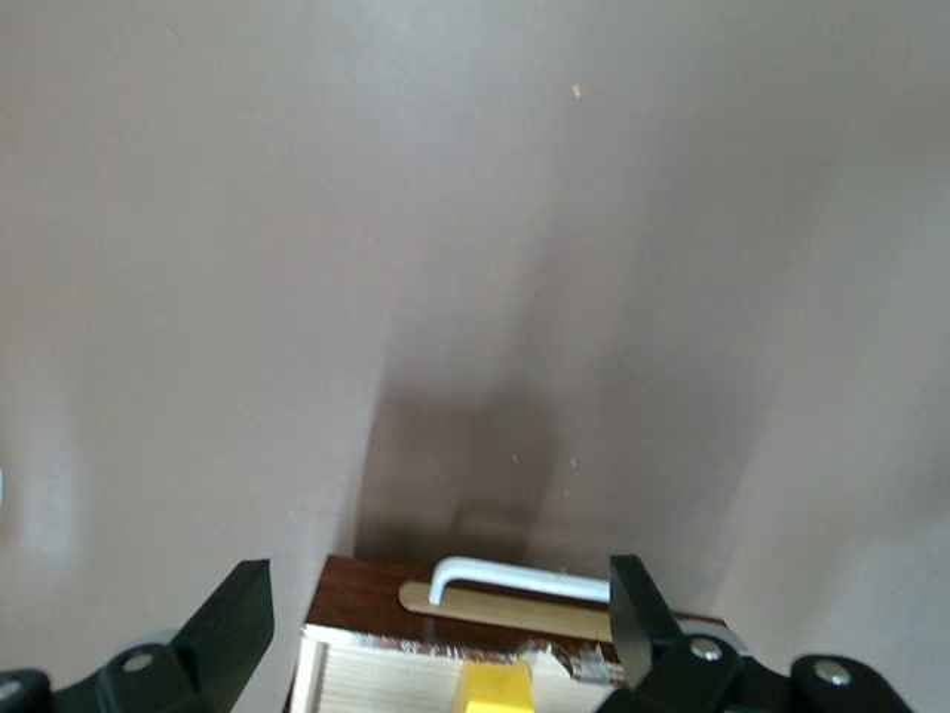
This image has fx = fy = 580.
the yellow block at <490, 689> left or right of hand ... Right
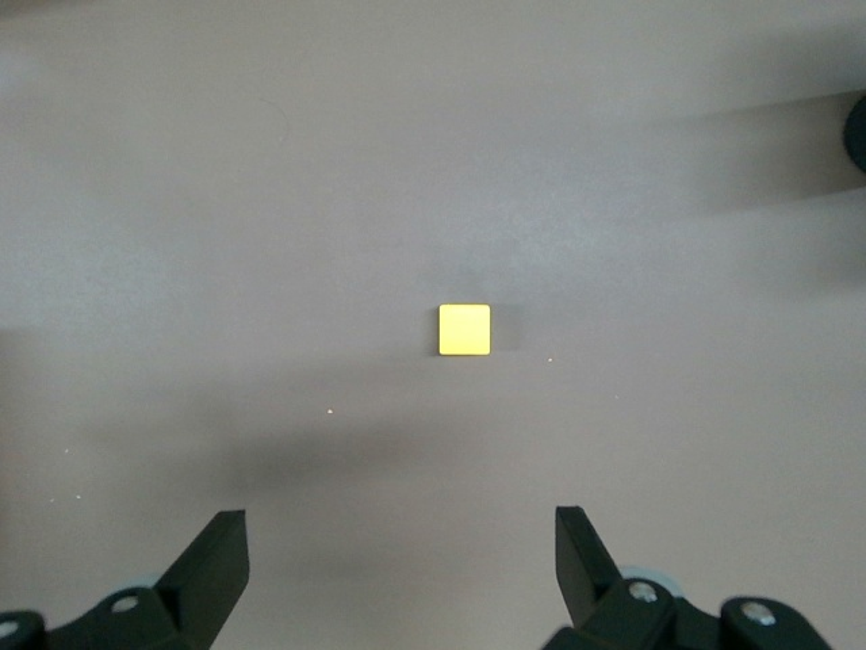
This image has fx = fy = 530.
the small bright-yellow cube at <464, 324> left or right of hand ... Right
